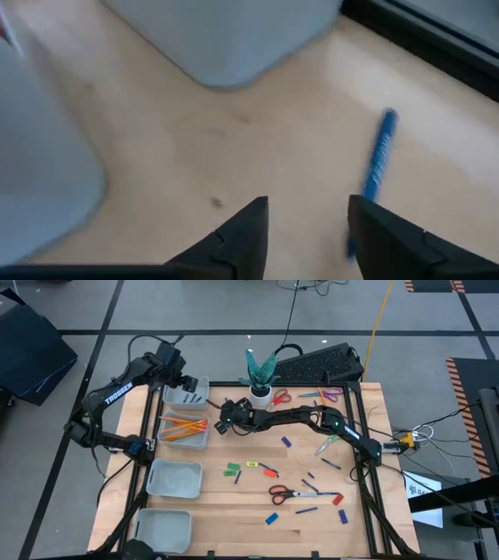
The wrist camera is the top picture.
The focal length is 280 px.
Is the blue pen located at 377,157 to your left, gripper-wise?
No

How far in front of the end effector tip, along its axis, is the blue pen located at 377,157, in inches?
Only counting the approach direction, the blue pen located at 377,157 is forward of the fingertip plane by 1.9 in.

